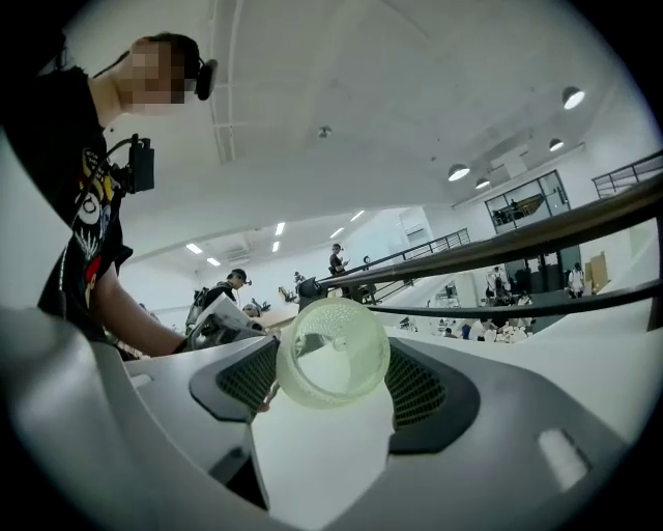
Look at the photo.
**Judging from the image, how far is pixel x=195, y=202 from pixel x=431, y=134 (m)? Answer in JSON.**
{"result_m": 4.861}

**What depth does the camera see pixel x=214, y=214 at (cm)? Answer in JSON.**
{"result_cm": 210.0}

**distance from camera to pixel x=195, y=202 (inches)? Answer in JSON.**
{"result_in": 76.4}

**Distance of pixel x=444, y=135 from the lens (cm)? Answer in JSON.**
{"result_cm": 255.4}

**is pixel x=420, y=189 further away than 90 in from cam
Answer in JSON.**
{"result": true}

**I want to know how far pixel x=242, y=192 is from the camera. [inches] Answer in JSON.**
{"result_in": 90.3}

